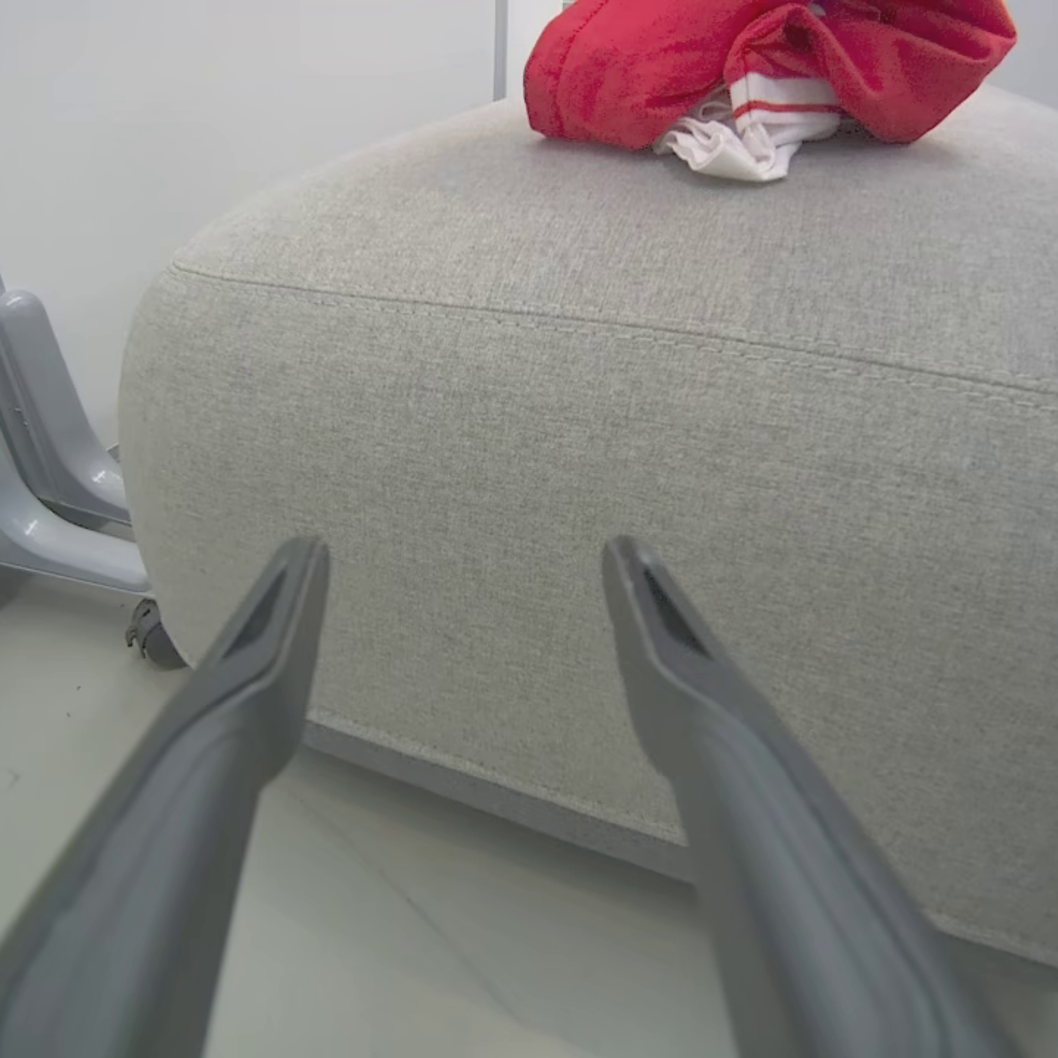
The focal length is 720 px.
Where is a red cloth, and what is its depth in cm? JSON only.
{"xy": [635, 56], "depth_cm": 28.3}
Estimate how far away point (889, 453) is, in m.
0.21
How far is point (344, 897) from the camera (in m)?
0.41
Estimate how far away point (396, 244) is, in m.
0.28
